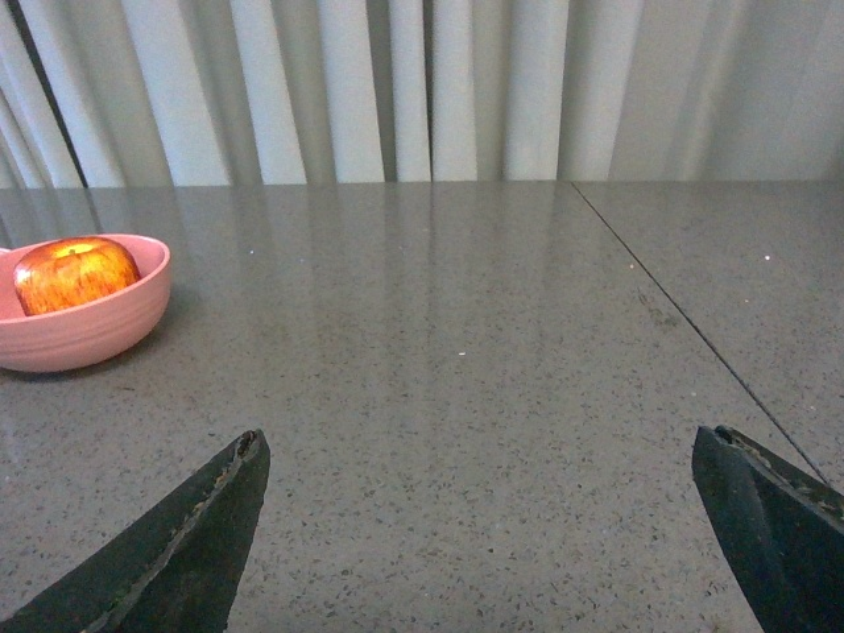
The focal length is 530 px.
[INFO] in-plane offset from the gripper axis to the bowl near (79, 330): left 0.20 m, then down 0.08 m
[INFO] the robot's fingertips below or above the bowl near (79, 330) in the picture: below
